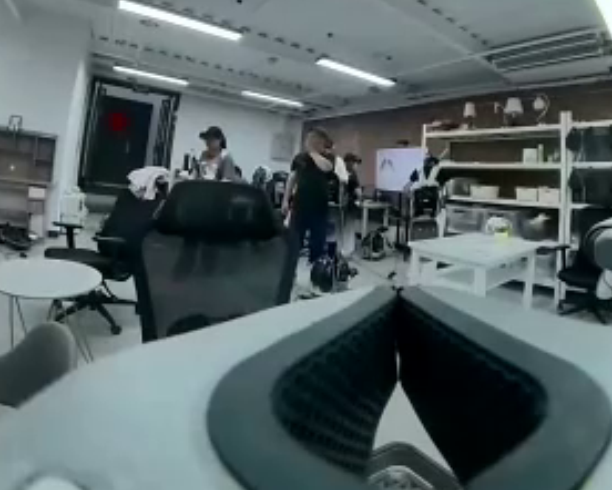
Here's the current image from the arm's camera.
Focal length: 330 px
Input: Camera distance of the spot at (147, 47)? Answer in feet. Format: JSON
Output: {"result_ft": 14.7}
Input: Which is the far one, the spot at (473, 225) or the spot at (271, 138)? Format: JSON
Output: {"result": "spot at (271, 138)"}
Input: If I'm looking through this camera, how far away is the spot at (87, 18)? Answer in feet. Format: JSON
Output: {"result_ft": 11.7}
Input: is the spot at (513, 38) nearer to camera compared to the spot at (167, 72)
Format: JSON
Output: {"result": true}
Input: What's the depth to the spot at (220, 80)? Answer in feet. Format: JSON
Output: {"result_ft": 15.4}
